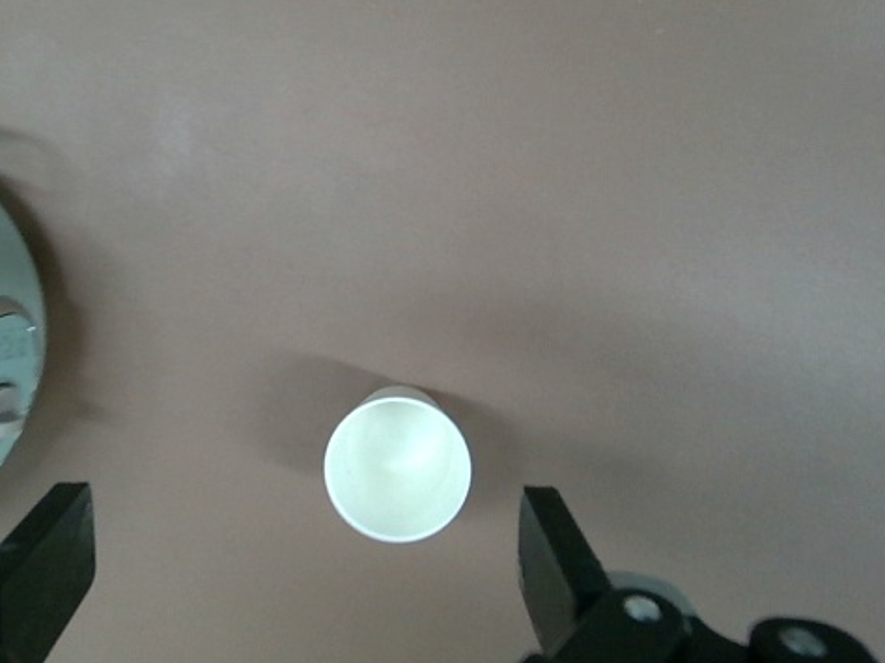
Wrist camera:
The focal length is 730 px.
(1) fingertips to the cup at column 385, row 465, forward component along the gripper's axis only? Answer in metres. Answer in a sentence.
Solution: In the gripper's forward direction, the gap from the tips to the cup at column 385, row 465 measures 0.228 m.
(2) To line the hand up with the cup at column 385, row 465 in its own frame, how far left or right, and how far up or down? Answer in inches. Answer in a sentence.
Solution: The in-plane displacement from the gripper axis to the cup at column 385, row 465 amounts to 1.1 in right and 3.0 in down.
